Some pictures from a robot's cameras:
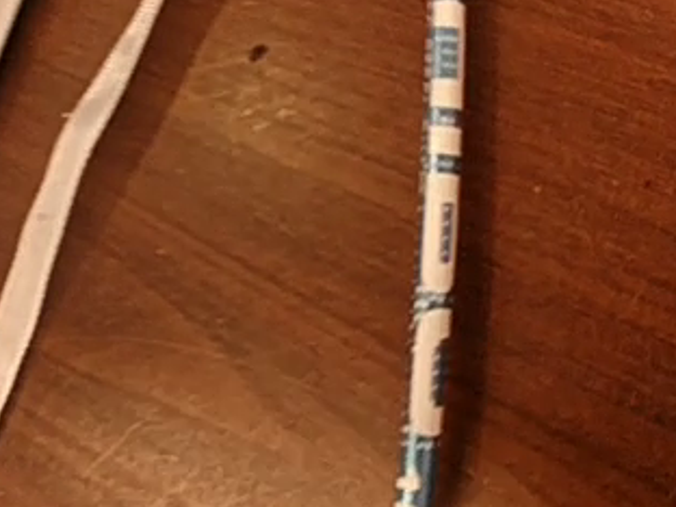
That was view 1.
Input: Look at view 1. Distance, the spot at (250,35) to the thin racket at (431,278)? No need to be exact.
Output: 7cm.
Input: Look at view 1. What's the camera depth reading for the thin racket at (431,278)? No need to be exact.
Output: 13cm.
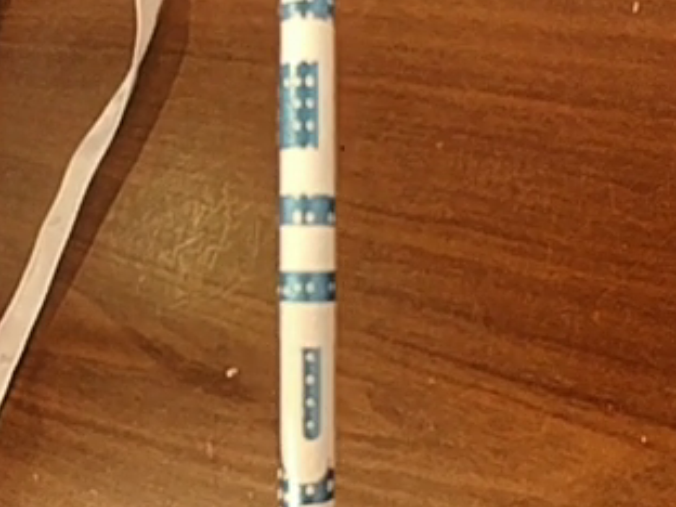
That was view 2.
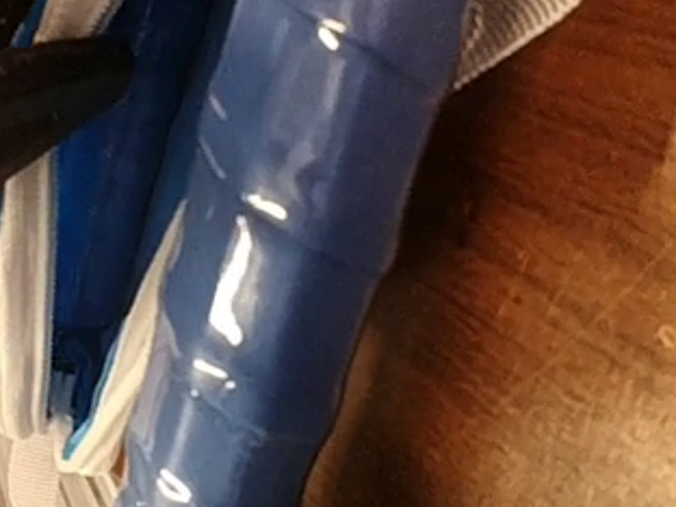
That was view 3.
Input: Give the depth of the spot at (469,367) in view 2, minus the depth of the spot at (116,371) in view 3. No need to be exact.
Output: 5cm.
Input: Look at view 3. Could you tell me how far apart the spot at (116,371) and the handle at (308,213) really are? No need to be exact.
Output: 9cm.
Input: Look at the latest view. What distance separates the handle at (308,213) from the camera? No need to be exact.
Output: 8cm.
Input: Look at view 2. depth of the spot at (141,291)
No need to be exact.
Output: 24cm.
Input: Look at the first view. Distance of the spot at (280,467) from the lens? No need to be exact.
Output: 16cm.
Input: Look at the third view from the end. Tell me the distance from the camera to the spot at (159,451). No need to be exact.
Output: 17cm.
